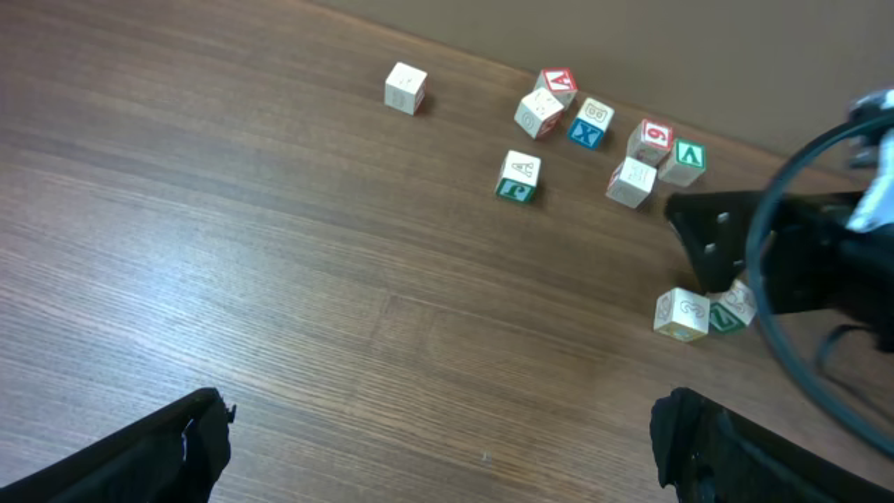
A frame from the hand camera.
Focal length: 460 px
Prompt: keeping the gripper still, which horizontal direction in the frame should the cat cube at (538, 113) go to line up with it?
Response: Left

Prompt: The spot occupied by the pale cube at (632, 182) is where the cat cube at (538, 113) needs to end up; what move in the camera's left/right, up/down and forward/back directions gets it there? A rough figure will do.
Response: Right: 3 inches / down: 3 inches / back: 1 inch

